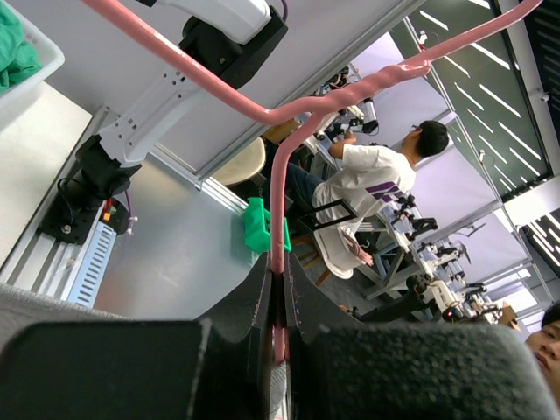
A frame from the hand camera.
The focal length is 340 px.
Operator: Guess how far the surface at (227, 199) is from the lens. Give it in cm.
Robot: about 105 cm
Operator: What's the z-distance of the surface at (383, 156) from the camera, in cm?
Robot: about 191 cm
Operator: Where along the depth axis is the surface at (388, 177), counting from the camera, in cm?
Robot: about 196 cm
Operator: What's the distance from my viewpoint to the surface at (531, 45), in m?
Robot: about 3.73 m
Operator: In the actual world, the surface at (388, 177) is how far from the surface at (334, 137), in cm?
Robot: about 66 cm
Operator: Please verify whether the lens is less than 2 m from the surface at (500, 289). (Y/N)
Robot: N
